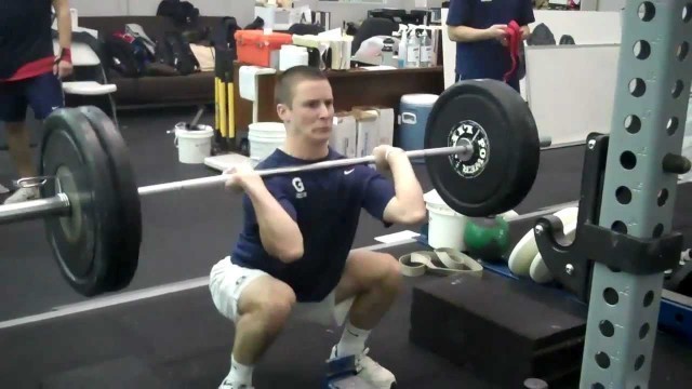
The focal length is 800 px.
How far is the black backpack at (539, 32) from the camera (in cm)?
634.0
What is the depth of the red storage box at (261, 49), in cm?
484.8
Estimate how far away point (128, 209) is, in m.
1.56
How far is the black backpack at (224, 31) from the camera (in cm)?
702.3
